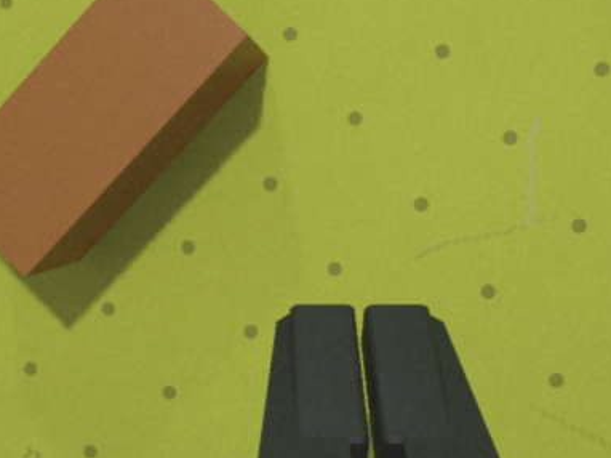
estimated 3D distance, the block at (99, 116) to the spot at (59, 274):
0.04m
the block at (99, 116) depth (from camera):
0.12m
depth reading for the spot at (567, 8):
0.13m
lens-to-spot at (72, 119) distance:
0.12m
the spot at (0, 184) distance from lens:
0.12m
